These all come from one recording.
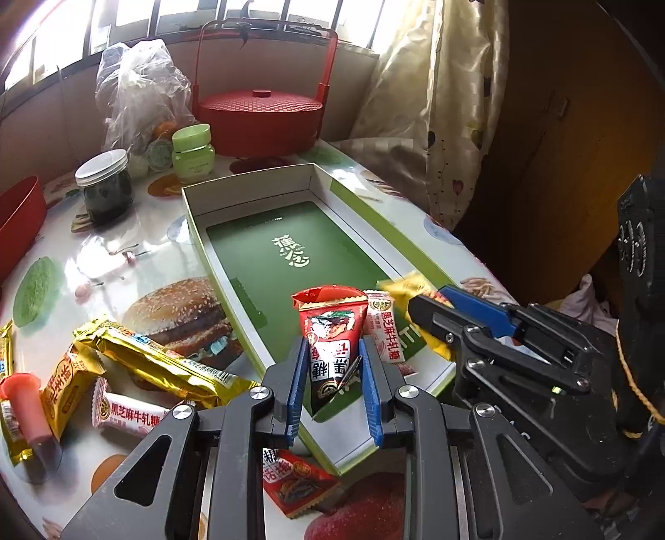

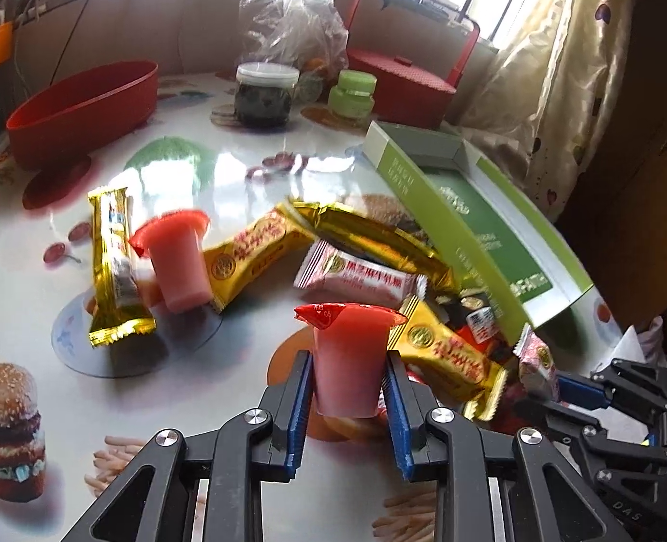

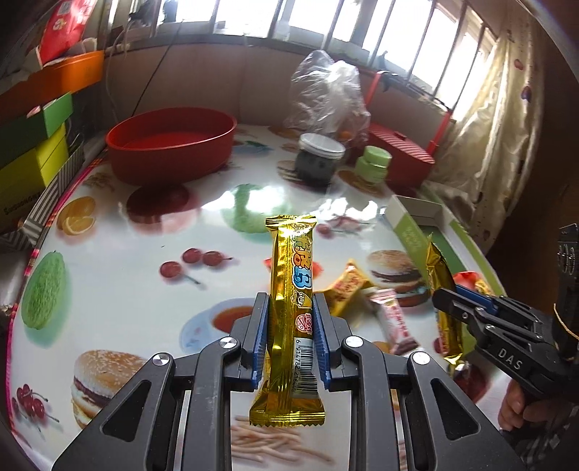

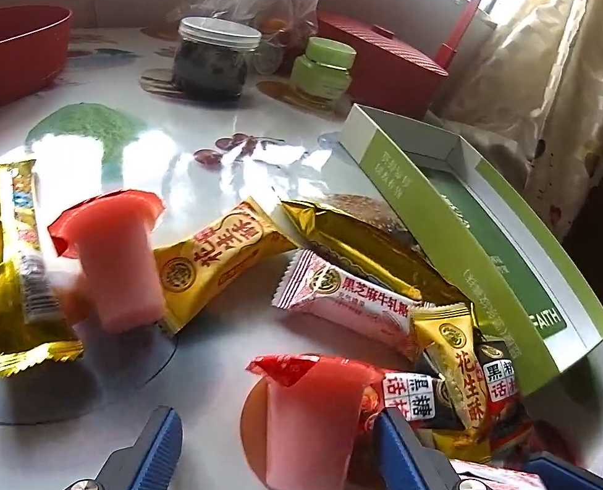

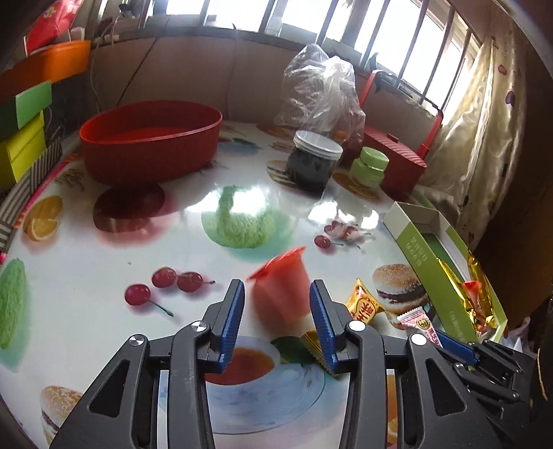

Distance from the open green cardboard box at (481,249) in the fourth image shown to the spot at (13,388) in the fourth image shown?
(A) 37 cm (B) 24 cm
B
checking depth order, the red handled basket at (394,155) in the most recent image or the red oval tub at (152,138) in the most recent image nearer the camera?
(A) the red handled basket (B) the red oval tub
B
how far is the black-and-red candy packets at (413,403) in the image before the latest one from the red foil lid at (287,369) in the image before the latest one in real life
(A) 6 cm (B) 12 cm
A
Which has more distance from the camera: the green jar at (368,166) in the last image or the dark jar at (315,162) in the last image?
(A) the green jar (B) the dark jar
A
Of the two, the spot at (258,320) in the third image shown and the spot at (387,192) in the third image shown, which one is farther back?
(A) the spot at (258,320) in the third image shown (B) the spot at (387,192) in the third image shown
B
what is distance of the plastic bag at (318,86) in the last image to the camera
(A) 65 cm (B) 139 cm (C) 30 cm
C
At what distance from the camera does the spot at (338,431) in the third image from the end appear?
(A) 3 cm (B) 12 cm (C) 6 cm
B
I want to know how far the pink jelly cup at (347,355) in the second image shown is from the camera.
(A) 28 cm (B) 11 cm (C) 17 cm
B
